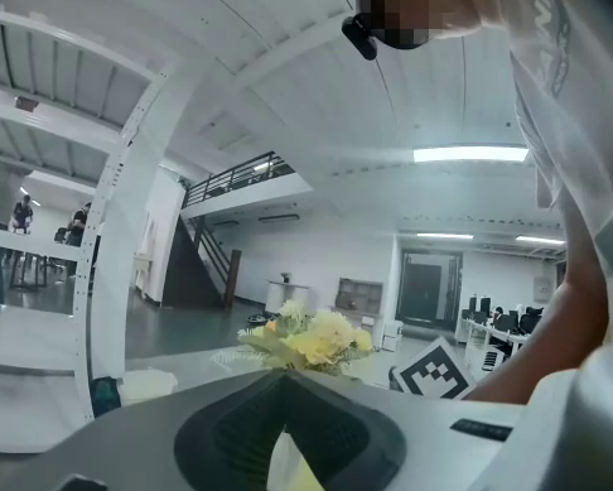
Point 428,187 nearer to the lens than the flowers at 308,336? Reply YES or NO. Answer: NO
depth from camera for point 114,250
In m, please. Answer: Around 0.78 meters
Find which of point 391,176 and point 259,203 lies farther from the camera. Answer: Point 259,203
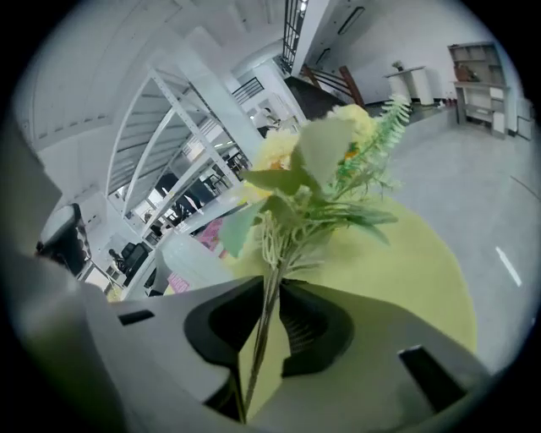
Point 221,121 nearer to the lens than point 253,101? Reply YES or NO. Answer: YES
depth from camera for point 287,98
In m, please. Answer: Around 2.38 meters
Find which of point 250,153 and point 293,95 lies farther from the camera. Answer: Point 293,95
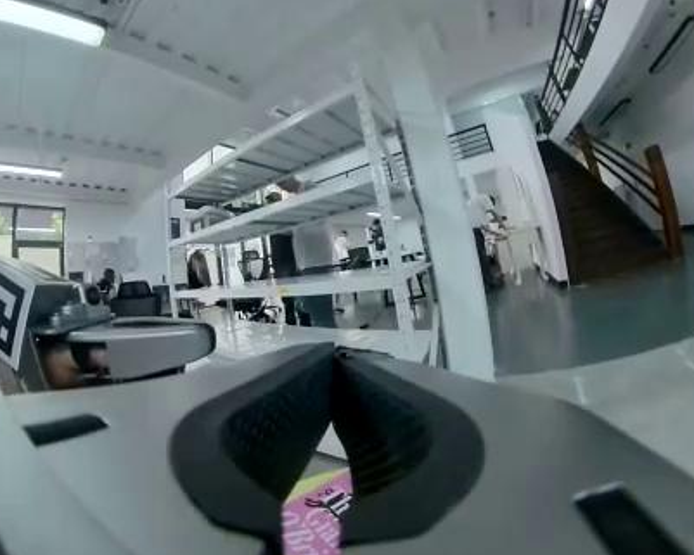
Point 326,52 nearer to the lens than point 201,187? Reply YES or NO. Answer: YES
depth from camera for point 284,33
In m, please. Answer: Around 1.43 meters
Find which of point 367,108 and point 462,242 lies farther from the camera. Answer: Point 462,242
